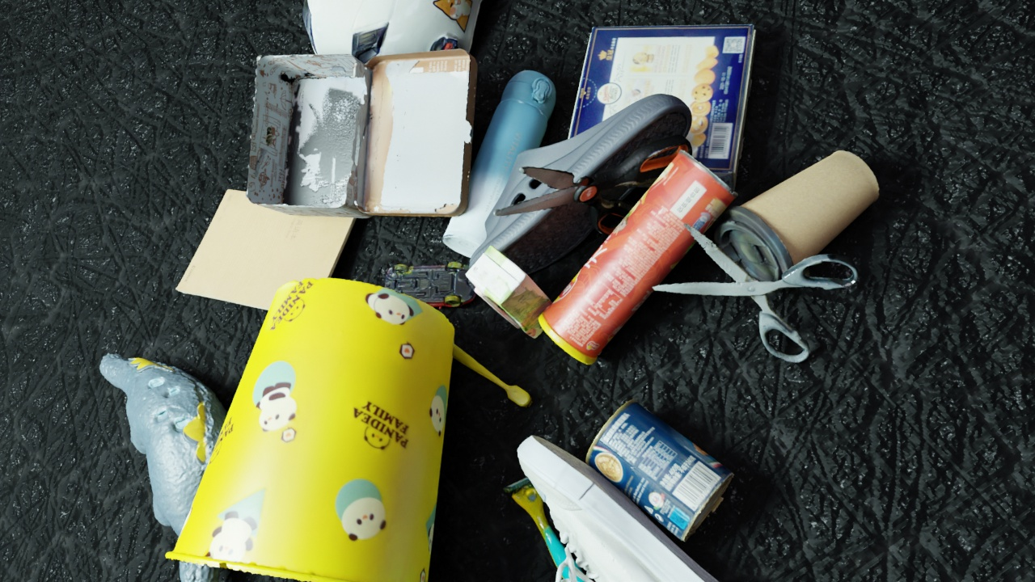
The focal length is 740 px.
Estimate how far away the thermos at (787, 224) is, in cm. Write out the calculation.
Edge pixels: (730, 258), (870, 167)
True span across the view ≈ 15.8 cm
Apparent span = √((870 − 730)² + (258 − 167)²) = 167 px
Distance = focal length × true span ÷ apparent span = 740 × 15.8 ÷ 167 = 70.0 cm
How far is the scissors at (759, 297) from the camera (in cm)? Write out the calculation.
Edge pixels: (664, 283), (804, 360)
True span across the view ≈ 14.4 cm
Apparent span = √((804 − 664)² + (360 − 283)²) = 160 px
Distance = focal length × true span ÷ apparent span = 740 × 14.4 ÷ 160 = 66.6 cm
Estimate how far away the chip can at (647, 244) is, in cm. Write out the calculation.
Edge pixels: (710, 170), (561, 347)
True span across the view ≈ 22.3 cm
Apparent span = √((710 − 561)² + (347 − 170)²) = 231 px
Distance = focal length × true span ÷ apparent span = 740 × 22.3 ÷ 231 = 71.4 cm
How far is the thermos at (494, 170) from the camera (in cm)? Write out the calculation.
Edge pixels: (540, 72), (463, 256)
True span across the view ≈ 22.4 cm
Apparent span = √((540 − 463)² + (256 − 72)²) = 199 px
Distance = focal length × true span ÷ apparent span = 740 × 22.4 ÷ 199 = 83.3 cm
